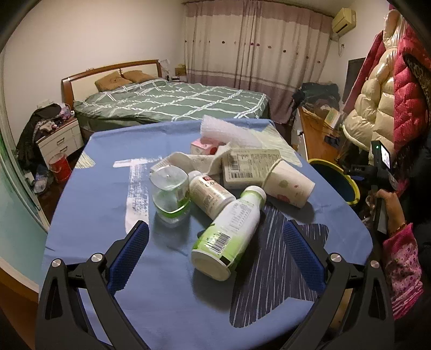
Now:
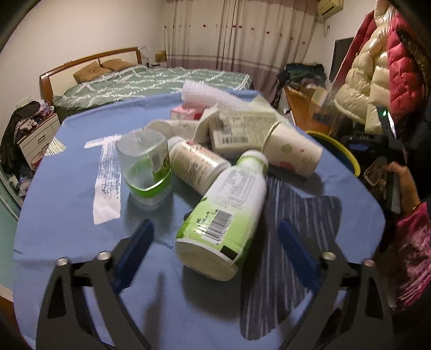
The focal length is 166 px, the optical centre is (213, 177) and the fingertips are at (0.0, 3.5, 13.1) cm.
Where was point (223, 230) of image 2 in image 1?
[222, 246]
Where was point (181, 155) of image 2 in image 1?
[198, 188]
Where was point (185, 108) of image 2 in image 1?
[203, 143]
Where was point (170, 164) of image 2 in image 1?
[190, 194]
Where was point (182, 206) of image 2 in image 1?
[197, 226]
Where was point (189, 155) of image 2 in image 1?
[205, 188]
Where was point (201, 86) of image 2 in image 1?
[217, 122]
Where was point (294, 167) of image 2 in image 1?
[288, 199]
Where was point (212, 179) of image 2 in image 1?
[220, 209]
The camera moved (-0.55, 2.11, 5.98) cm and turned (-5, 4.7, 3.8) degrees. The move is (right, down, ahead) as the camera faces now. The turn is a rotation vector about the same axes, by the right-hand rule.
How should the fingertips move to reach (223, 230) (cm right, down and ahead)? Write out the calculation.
Match in image 1: (222, 246)
Lens distortion: too large to triangulate
Estimated depth ≈ 10.2 cm
Right of the camera = (x − centre x) × depth ÷ focal length = (223 − 213) × 10.2 ÷ 166 = 0.6 cm
Down from the camera = (y − centre y) × depth ÷ focal length = (230 − 177) × 10.2 ÷ 166 = 3.3 cm
Offset = (right, down, depth) − fingertips = (0.6, 3.3, 10.2) − (0.0, 3.5, 13.1) = (0.6, -0.2, -2.9) cm
Is that point where the fingertips would close? maybe
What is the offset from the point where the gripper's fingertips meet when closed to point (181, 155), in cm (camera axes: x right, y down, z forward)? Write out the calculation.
Match in image 1: (198, 188)
Lens distortion: small
Corrected for the turn = (198, 188) rotated by (5, -4.7, -3.8) degrees = (184, 175)
Parallax in y = 175 − 155 = 20 px
Pixels from centre = 175 − 177 = -2 px
Depth = (focal length × move down − pixels from centre × move ahead) ÷ parallax = (166 × 2.11 − (-2) × 5.98) ÷ 20 = (350.26 − (-11.96)) ÷ 20 = 362.22 ÷ 20 = 18.1 cm
Right of the camera = (x − centre x) × depth ÷ focal length = (181 − 213) × 18.1 ÷ 166 = -3.5 cm
Down from the camera = (y − centre y) × depth ÷ focal length = (155 − 177) × 18.1 ÷ 166 = -2.4 cm
Offset = (right, down, depth) − fingertips = (-3.5, -2.4, 18.1) − (0.0, 3.5, 13.1) = (-3.5, -5.9, 5.0) cm
Is that point where the fingertips would close? no
